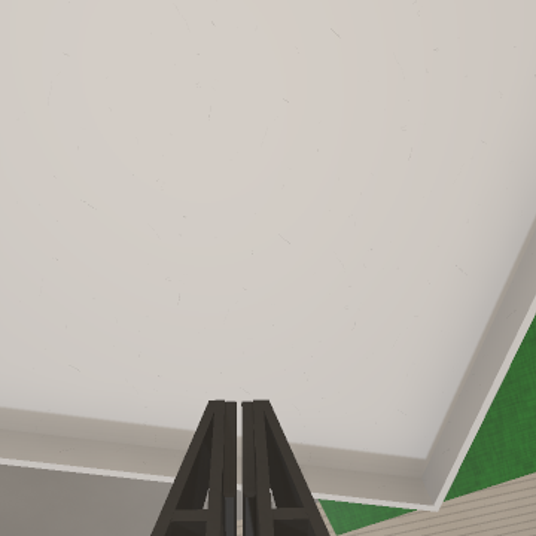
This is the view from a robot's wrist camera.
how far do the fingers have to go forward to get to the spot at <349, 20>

0.151 meters

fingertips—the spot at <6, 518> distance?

0.297 meters

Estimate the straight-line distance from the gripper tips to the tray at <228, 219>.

0.150 meters

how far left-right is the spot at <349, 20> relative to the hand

0.047 meters right

